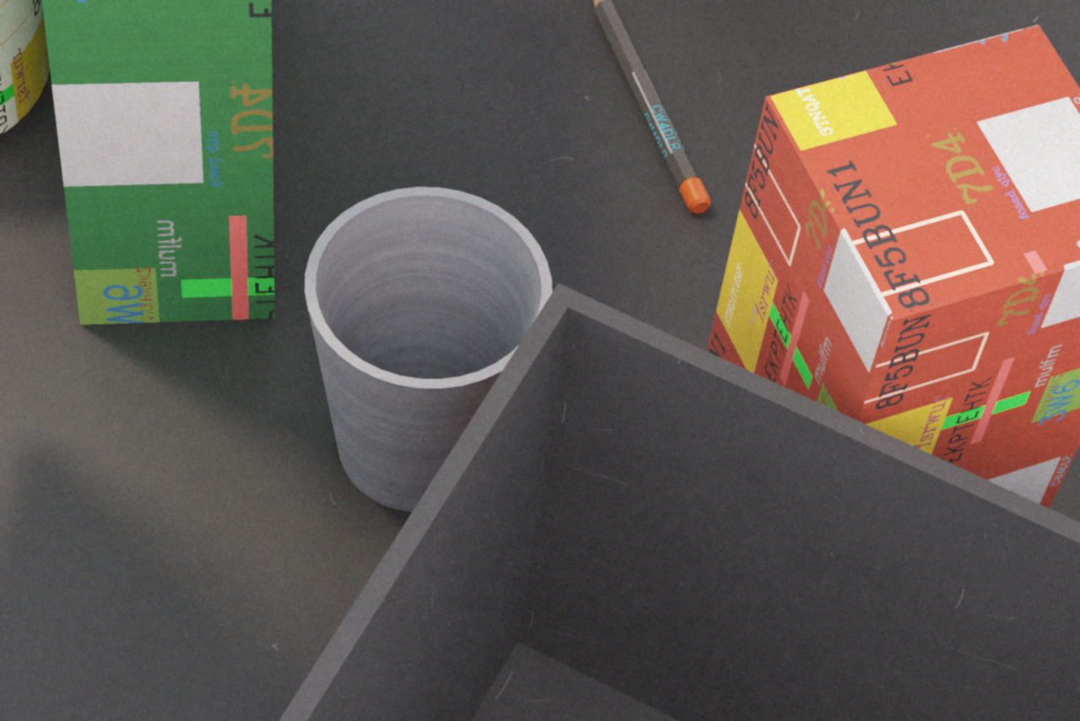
- distance the point at <511, 378> and the cup at <417, 320>
[centimeters] Return JSON.
- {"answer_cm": 18.1}
- What's the range from the camera to the cup at <417, 320>, in centimeters? Return JSON.
- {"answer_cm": 78.1}
- Which lies at a shorter distance from the camera: the point at <893, 181> or the point at <241, 362>? Return JSON.
- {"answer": "point at <893, 181>"}
- Need depth of the point at <511, 378> from the camera. [centimeters] Return JSON.
- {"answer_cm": 60.3}
- what depth is the point at <14, 4> at
[centimeters] Return JSON.
- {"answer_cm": 80.2}
- Please give distance of the point at <240, 147> from the point at <893, 181>. [centimeters] Return JSON.
- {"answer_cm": 21.7}
- Tell me the distance between the camera and the point at <477, 280>. [centimeters] Return JSON.
- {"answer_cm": 76.2}
